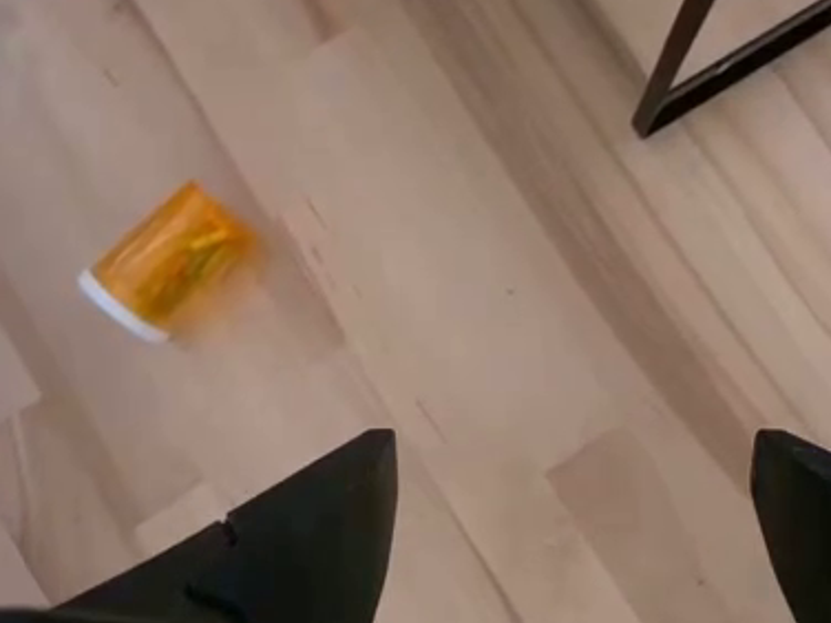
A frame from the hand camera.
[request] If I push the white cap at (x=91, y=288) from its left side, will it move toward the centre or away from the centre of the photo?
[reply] Toward the centre.
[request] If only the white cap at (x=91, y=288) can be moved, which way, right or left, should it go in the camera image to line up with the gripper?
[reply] Right.
